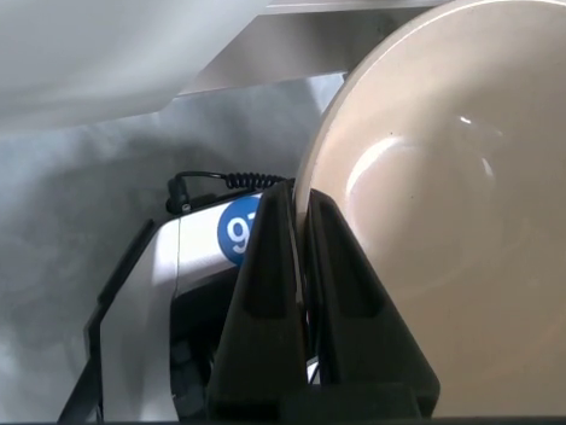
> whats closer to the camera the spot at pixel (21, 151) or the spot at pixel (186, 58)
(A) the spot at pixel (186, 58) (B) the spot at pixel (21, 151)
A
